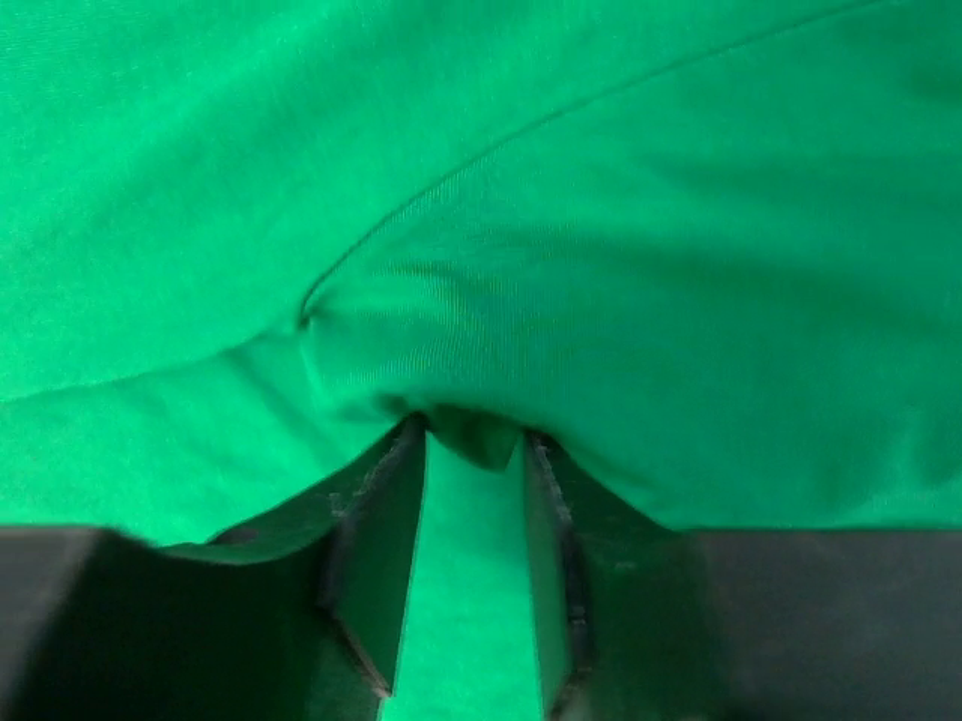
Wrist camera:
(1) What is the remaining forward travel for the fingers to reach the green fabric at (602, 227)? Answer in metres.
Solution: 0.022 m
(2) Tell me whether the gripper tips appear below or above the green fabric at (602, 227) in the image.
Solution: Below
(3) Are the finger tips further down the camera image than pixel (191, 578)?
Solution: No
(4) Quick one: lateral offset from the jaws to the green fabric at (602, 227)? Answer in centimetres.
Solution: Right by 2.9 cm
